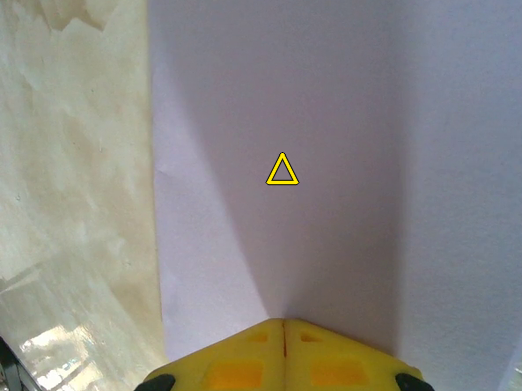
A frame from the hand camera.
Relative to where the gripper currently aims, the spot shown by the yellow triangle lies 0.1 cm left and 4.6 cm up.
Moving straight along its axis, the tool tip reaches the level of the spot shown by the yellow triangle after 0.7 cm.
